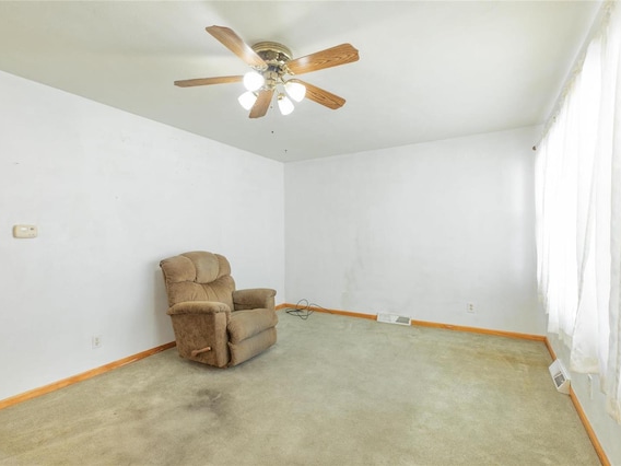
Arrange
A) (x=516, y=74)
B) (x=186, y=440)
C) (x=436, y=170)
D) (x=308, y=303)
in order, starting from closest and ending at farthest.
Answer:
(x=186, y=440), (x=516, y=74), (x=436, y=170), (x=308, y=303)

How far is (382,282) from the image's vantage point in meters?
4.43

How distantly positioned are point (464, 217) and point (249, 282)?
10.1ft

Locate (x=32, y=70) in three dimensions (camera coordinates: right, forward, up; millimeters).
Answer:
(-2065, 2305, 1205)

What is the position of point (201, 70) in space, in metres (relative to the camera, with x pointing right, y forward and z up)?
(-0.80, 2.26, 1.19)

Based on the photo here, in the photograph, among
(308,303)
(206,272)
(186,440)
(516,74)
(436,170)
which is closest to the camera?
(186,440)

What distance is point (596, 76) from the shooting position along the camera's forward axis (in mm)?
1623

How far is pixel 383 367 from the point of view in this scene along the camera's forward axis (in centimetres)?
288

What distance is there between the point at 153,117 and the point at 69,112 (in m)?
0.72

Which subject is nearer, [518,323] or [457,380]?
[457,380]

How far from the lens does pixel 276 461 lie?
67.5 inches

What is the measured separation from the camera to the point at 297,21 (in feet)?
5.61

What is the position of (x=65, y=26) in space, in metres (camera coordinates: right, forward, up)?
(-1.42, 1.79, 1.19)

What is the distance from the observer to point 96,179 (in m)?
2.88

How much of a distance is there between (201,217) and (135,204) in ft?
2.70

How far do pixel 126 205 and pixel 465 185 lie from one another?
391 cm

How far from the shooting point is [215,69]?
7.38 ft

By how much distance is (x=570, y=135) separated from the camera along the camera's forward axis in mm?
1979

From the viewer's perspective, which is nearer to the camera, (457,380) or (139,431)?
(139,431)

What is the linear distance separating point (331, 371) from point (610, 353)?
207cm

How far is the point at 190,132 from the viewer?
373 centimetres

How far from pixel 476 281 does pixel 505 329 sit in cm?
64

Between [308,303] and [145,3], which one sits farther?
[308,303]
